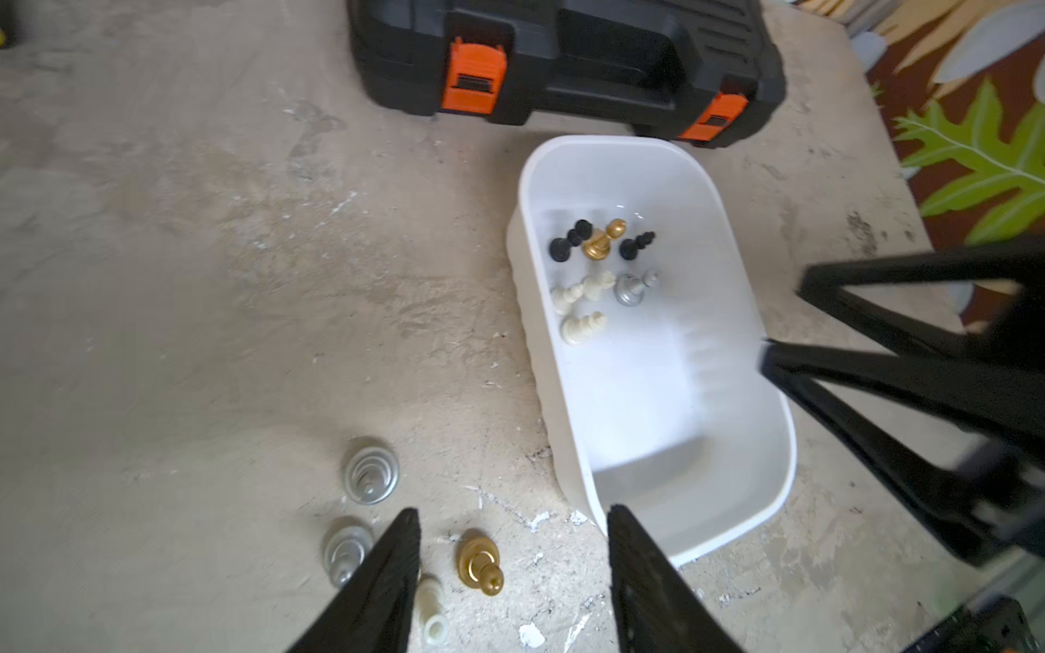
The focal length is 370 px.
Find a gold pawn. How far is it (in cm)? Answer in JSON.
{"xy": [480, 572], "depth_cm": 19.3}
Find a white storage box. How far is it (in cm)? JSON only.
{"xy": [665, 416], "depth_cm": 29.0}
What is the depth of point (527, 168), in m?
0.220
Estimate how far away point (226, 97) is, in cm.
23.4
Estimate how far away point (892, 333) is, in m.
0.154
